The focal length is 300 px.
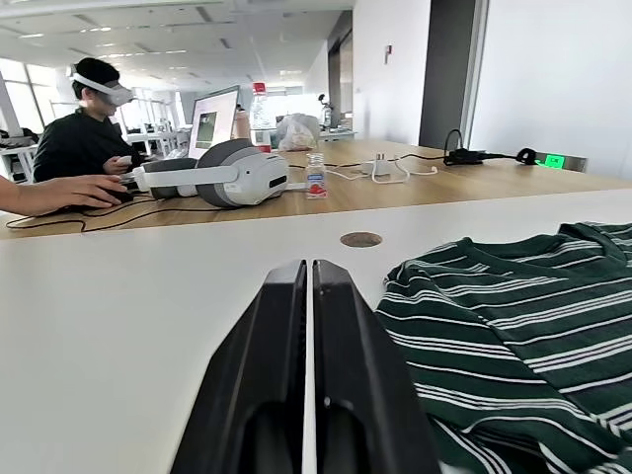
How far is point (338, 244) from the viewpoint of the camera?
345 mm

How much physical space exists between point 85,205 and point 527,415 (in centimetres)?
73.0

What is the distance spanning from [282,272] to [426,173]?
2.370ft

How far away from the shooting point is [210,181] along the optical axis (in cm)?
51.7

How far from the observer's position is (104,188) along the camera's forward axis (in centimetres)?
59.2

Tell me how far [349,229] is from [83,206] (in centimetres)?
54.0

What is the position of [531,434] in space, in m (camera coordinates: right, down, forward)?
(0.088, 0.075, 0.123)

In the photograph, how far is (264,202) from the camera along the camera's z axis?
539mm

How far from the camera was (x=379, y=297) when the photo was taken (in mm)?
231

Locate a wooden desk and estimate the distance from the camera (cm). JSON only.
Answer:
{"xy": [415, 178], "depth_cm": 67.0}

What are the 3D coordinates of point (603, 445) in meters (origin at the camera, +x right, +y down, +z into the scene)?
(0.111, 0.075, 0.114)

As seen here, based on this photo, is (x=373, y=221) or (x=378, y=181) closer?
(x=373, y=221)

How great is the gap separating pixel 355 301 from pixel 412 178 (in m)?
0.659

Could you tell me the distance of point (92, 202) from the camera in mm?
569

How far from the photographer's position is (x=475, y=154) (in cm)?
81.1

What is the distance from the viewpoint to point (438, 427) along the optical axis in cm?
13.7

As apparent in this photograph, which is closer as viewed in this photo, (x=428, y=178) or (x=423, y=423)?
(x=423, y=423)

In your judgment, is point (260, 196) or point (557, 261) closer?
point (557, 261)
